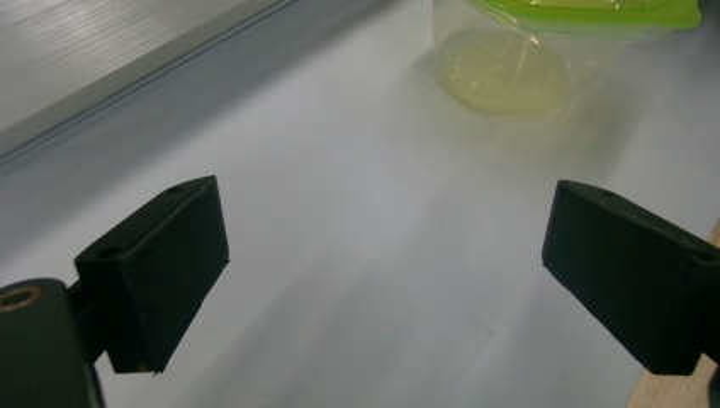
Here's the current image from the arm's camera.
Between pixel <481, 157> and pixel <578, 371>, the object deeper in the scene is pixel <481, 157>.
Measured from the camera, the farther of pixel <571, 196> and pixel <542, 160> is pixel <542, 160>.
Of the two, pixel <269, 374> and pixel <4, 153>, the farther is pixel <4, 153>.
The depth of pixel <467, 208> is 15.5 cm.
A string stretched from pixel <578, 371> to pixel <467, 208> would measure 6.9 cm.
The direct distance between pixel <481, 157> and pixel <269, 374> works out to 12.5 cm.
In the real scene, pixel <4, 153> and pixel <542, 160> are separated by 23.2 cm, point to point.
